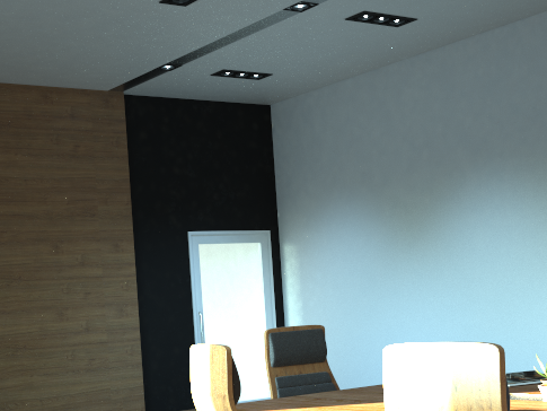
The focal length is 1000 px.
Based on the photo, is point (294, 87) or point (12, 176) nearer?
point (12, 176)

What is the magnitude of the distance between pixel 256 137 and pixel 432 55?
2.73 metres

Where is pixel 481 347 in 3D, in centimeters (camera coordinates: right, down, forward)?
(50, 34, 243)

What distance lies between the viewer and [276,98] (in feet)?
40.3

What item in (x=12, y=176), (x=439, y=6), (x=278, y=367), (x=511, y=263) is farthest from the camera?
(x=12, y=176)

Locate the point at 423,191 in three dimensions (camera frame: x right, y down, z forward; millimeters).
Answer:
(1546, -134, 10559)

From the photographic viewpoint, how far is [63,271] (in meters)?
10.5

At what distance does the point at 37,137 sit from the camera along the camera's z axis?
34.5 feet

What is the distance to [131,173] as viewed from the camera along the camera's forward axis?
11272 millimetres

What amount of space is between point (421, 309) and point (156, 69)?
146 inches

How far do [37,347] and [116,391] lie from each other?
1.05 m

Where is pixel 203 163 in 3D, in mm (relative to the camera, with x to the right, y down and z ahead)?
(-829, -494, 11891)

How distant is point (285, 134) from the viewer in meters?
12.4

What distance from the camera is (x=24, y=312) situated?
33.3 feet

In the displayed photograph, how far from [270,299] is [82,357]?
2.70 metres

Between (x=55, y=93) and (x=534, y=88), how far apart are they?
15.9 feet

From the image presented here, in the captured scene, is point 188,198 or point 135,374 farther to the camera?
point 188,198

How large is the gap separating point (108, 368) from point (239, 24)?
4.02m

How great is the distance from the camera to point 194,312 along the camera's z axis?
37.9 feet

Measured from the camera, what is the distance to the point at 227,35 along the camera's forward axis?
9.33 metres

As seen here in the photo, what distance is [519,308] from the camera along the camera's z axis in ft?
31.4

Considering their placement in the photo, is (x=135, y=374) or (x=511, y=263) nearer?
(x=511, y=263)

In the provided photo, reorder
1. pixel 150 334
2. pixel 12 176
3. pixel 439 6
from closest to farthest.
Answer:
pixel 439 6 → pixel 12 176 → pixel 150 334
